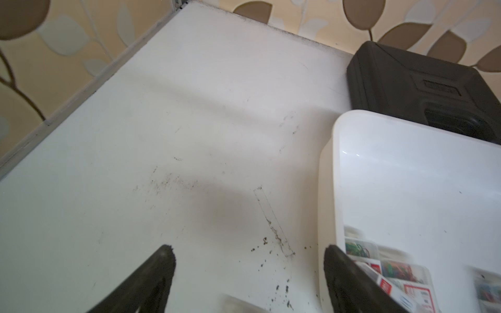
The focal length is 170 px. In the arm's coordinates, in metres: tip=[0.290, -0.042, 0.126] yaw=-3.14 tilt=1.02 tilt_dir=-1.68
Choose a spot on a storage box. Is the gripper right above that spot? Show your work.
Storage box: at (393, 167)
Going straight down, the gripper lands at: (231, 261)
Error right in the picture ≈ 0.242 m
Error up in the picture ≈ 0.120 m
Picture right, in the arm's axes = (cos(yaw), sin(yaw)) = (cos(-3.14), sin(-3.14)) = (-1.000, -0.002)
Picture up, in the arm's axes = (-sin(yaw), cos(yaw)) = (0.002, -1.000)
Move = error right · picture right + error up · picture up = 0.242 · (-1.000, -0.002) + 0.120 · (0.002, -1.000) = (-0.242, -0.120) m
New position = tip + move = (0.290, -0.042) + (-0.242, -0.120) = (0.048, -0.162) m
Length of the move = √((-0.242)² + (-0.120)²) = 0.270 m
Lined up (within 0.02 m)? 0.270 ≥ 0.02, so no
